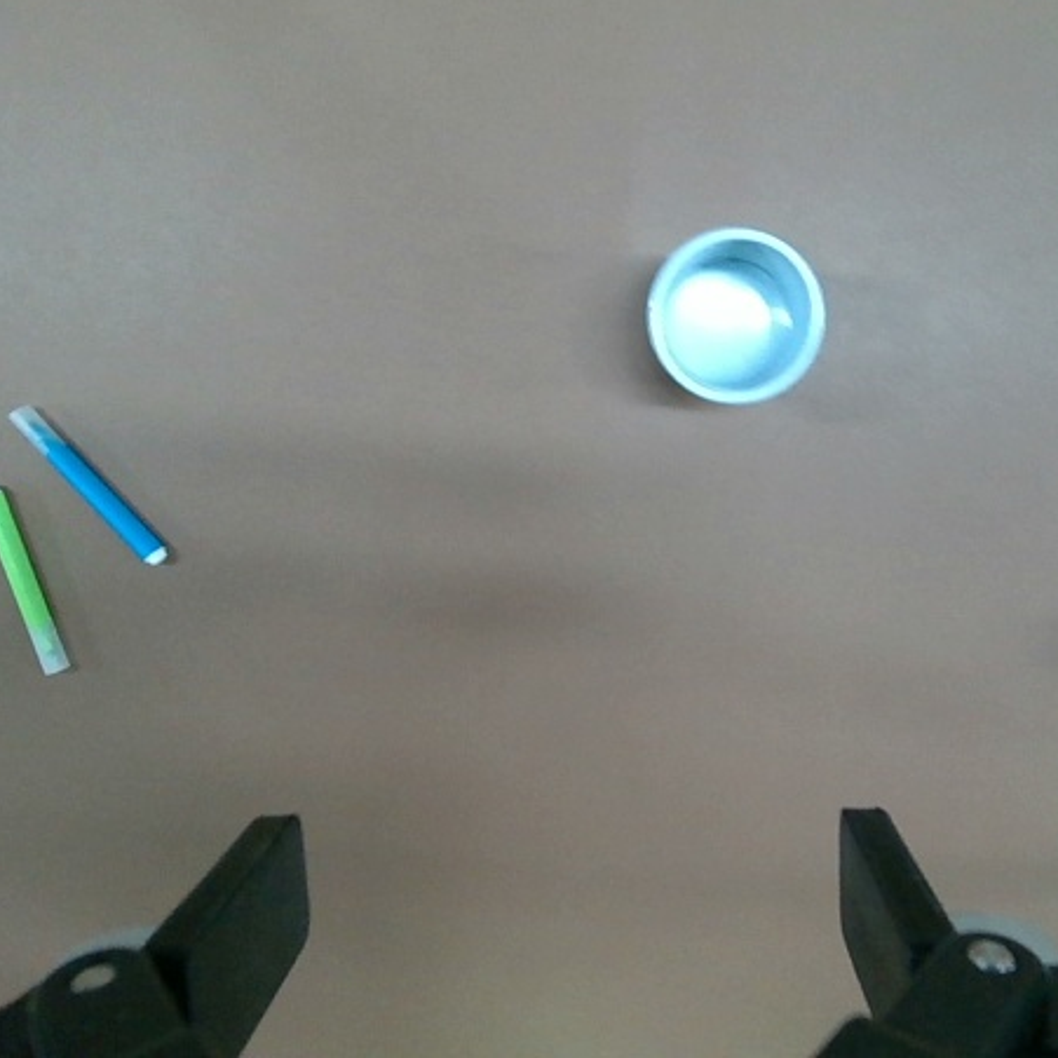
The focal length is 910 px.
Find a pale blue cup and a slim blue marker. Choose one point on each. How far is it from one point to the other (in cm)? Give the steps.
Pale blue cup: pixel (735, 296), depth ≈ 55.8 cm
Slim blue marker: pixel (62, 458), depth ≈ 58.4 cm
Difference in the image plane ≈ 44.4 cm
Depth difference = 58.4 - 55.8 = 2.6 cm
Distance = sqrt(difference in the image plane^2 + depth difference^2) = sqrt(44.4^2 + 2.6^2) = 44.5 cm
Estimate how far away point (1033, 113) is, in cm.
54.3
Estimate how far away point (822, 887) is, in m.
0.618
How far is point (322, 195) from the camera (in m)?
0.566
